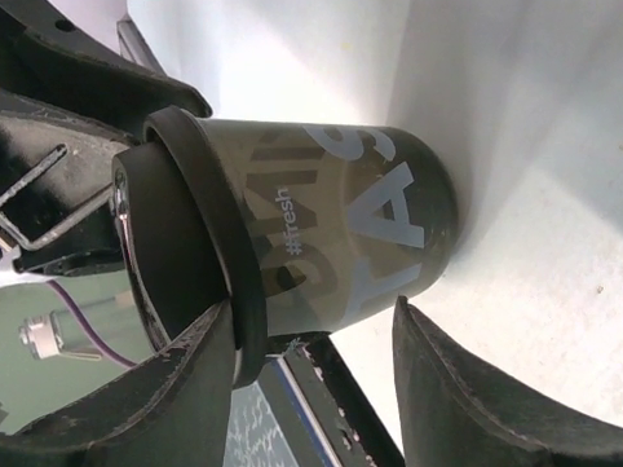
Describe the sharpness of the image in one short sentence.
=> The image is slightly soft and grainy, but the main objects are still clear.
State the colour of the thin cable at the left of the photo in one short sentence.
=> The thin cable is purple.
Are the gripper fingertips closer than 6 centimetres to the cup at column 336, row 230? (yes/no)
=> yes
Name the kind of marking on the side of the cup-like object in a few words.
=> Large printed letters and a small hashtag
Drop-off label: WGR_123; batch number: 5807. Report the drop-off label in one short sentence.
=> The drop-off label is WGR_123.
